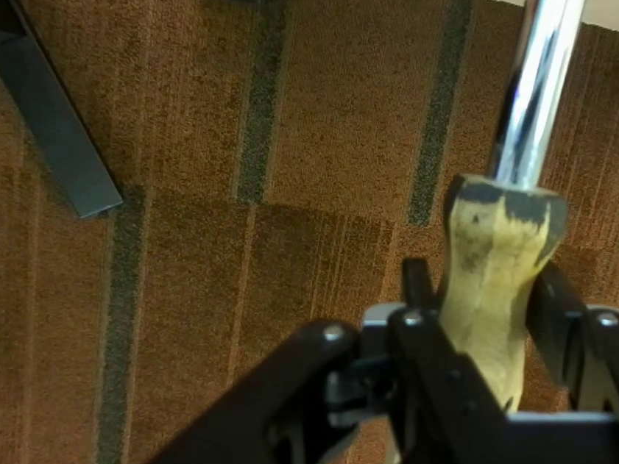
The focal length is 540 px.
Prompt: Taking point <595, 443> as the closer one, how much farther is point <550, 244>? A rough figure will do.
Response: 57 mm

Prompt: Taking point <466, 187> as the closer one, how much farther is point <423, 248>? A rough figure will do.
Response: 915 mm

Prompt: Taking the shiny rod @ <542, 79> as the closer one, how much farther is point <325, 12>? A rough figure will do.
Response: 784 mm

